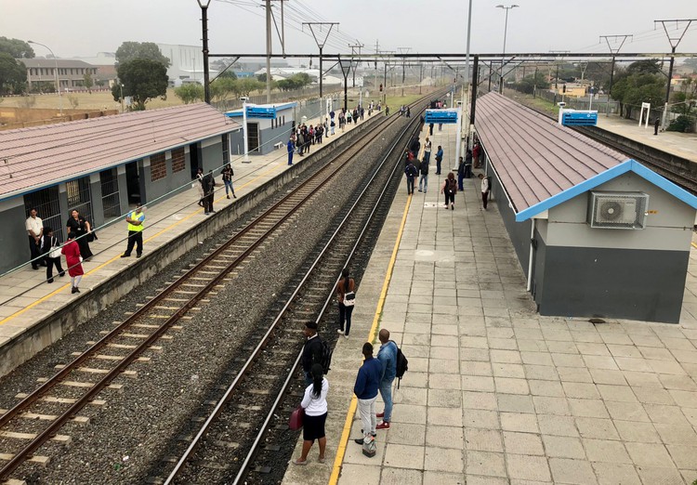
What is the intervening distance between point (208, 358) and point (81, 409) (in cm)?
234

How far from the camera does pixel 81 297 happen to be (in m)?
12.9

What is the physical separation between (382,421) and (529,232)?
291 inches

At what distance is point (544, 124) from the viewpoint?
2097 centimetres

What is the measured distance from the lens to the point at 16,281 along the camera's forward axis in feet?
46.0

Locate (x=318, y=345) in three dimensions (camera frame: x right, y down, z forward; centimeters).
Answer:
(-41, 141, 840)

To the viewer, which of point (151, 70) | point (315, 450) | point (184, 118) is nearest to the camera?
point (315, 450)

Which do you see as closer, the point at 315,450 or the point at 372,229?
the point at 315,450

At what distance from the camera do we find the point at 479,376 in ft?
32.5

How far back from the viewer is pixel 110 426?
905 cm

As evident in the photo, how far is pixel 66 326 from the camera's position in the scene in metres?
12.4

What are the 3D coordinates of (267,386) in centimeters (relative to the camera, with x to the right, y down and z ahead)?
(-135, 239, 1013)

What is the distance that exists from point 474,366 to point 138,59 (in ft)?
225

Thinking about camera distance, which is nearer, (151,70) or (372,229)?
(372,229)

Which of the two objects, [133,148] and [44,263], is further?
[133,148]

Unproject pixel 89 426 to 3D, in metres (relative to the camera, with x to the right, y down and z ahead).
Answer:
(-3.82, 2.73, 9.04)

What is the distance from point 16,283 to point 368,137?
36802 millimetres

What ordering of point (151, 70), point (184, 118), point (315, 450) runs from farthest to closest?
point (151, 70) > point (184, 118) > point (315, 450)

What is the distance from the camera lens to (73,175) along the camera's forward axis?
16312mm

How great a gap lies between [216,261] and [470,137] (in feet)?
75.6

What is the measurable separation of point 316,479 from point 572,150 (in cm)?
1056

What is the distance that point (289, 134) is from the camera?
40.2m

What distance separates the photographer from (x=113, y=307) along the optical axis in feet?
45.3
